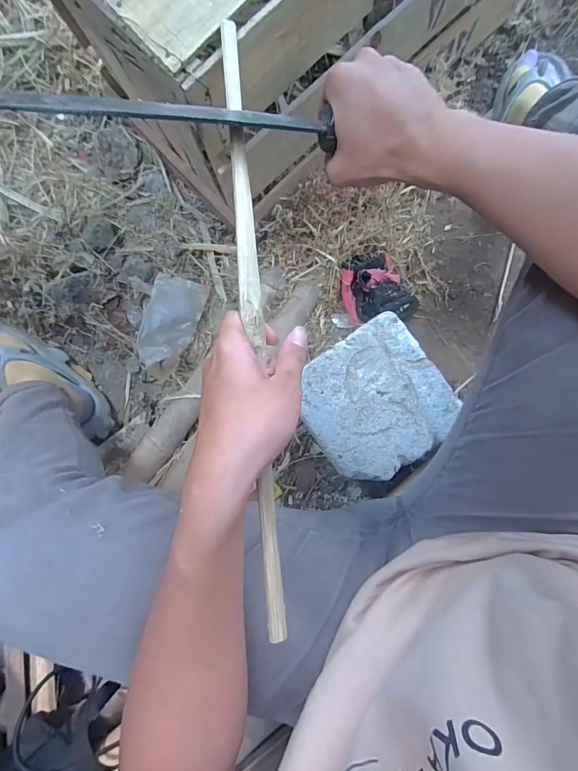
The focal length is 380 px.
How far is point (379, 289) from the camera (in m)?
0.59
